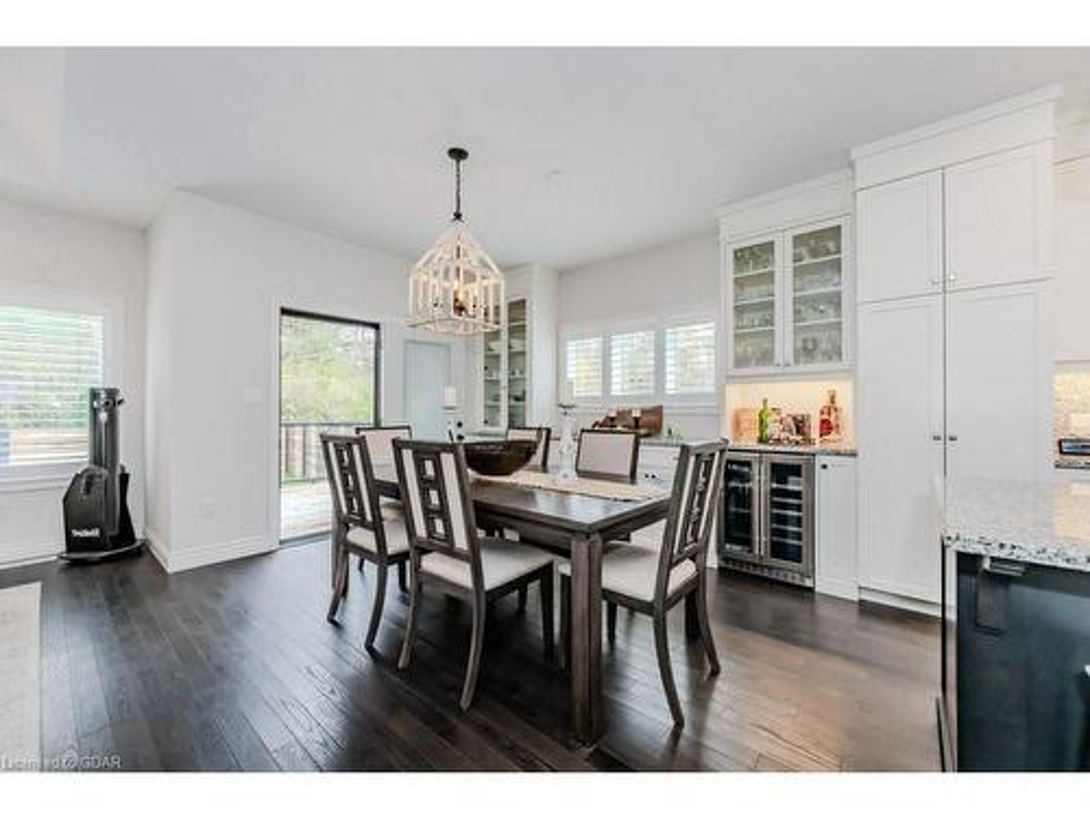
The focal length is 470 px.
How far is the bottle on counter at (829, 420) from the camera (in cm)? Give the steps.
Endpoints: (831, 389), (831, 444)
Actual size ≈ 38.8 cm
Size in the image = 444 - 389 = 55 px
Distance from the camera = focal length · actual size / size in the image = 470 · 38.8 / 55 = 331.6 cm
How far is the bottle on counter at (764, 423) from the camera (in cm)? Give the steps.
Endpoints: (763, 397), (763, 443)
Actual size ≈ 34.4 cm
Size in the image = 443 - 397 = 46 px
Distance from the camera = focal length · actual size / size in the image = 470 · 34.4 / 46 = 351.5 cm
